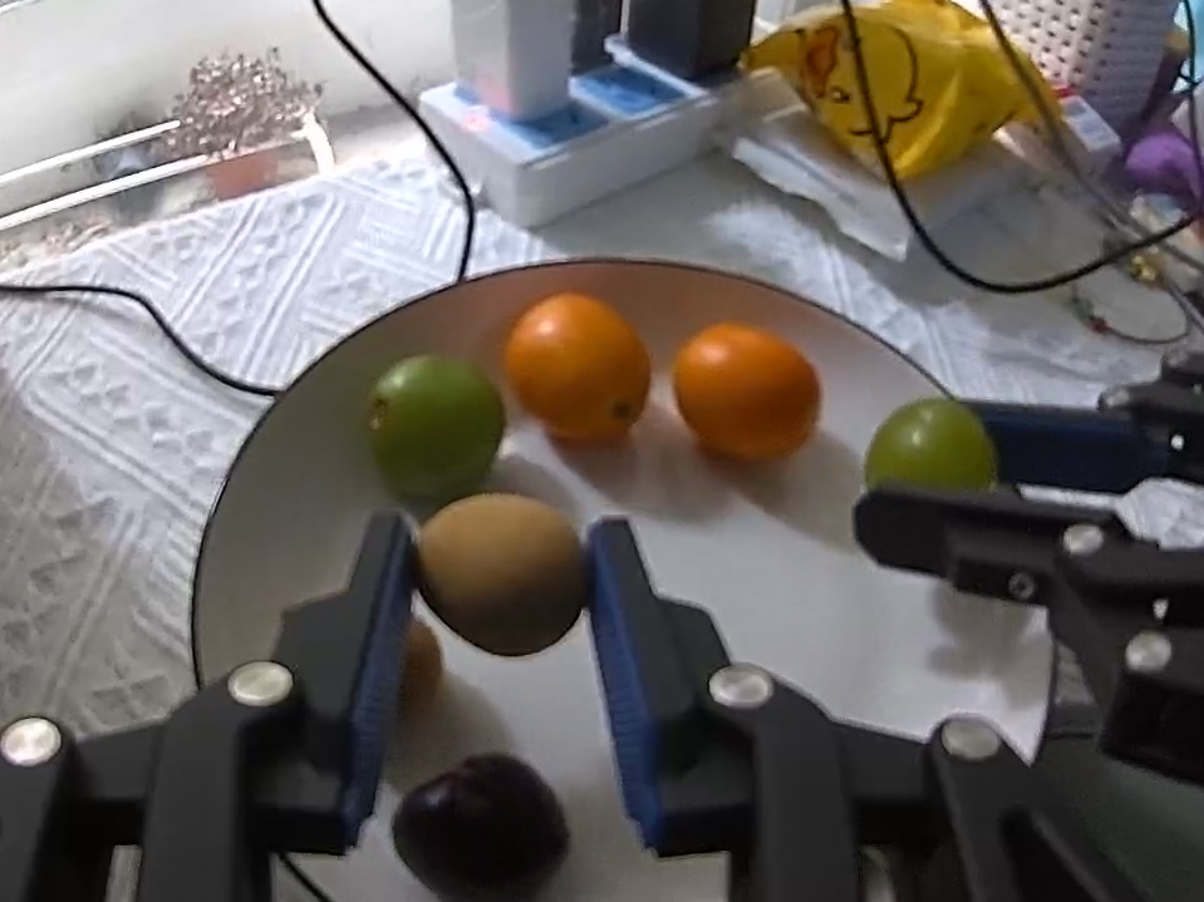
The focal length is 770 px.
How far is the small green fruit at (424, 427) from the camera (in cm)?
17.6
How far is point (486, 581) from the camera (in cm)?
10.9
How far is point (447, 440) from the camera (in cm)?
16.8
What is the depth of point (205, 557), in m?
0.14
